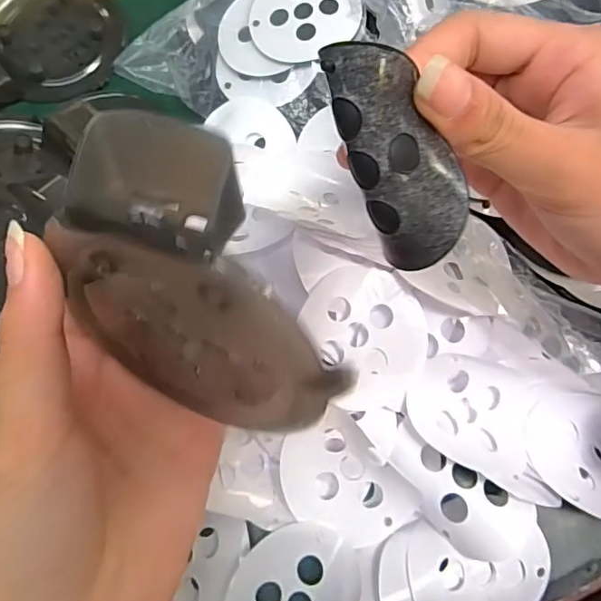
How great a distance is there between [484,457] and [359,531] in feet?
0.203

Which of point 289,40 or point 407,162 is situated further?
point 289,40

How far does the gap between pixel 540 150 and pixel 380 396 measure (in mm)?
138

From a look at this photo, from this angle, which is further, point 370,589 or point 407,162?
point 370,589

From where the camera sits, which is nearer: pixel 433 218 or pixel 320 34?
pixel 433 218

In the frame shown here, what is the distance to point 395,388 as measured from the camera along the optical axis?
0.807ft

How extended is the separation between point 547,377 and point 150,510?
0.181m

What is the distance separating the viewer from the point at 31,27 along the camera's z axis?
0.309 meters

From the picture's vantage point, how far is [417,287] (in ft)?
0.805

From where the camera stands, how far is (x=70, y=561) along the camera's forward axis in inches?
6.13

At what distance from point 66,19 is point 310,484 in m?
0.305

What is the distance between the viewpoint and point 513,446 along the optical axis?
0.845 feet

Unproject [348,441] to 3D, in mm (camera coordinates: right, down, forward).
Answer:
(22, 56, 252)

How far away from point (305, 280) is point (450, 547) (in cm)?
12.3

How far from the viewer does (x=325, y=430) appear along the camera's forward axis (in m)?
0.252

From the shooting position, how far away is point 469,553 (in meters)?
0.246

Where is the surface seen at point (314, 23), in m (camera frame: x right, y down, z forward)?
(0.008, -0.148, 0.255)

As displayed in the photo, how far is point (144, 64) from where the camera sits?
0.980 feet

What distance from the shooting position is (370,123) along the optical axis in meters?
0.127

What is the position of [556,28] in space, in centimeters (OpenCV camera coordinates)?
(7.7, -8.1, 14.2)

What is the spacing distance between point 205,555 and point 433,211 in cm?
19.0
